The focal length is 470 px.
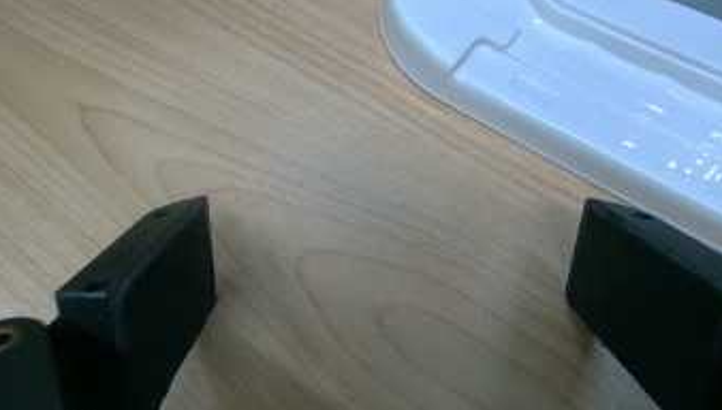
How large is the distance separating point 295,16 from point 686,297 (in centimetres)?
12.4

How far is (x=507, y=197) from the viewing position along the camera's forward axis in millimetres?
114

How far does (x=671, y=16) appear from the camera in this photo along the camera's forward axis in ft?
0.429

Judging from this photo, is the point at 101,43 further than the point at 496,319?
Yes

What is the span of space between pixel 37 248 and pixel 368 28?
10.6cm

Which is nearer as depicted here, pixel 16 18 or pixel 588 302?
pixel 588 302

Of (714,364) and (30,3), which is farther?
(30,3)

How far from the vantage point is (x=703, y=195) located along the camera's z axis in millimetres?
107

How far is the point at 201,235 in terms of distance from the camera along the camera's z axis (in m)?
0.082

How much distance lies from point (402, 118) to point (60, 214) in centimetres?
8.9

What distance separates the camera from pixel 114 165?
0.380ft

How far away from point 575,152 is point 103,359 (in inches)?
4.30

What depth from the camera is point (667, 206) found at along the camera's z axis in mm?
112

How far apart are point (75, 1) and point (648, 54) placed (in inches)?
6.73

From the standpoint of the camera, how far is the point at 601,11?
5.17 inches

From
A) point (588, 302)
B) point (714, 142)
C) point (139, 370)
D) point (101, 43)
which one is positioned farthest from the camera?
point (101, 43)

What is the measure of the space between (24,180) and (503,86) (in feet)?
0.407

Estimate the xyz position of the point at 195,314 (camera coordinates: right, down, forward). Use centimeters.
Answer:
(-2.9, 1.9, 8.0)

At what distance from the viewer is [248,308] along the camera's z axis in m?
0.100

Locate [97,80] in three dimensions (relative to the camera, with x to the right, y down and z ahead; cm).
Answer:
(-7.5, -3.6, 12.9)

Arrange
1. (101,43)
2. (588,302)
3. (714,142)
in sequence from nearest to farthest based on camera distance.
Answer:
1. (588,302)
2. (714,142)
3. (101,43)

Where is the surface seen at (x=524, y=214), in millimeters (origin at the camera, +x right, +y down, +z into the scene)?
(39, 2, 112)

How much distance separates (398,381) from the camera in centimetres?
9.4
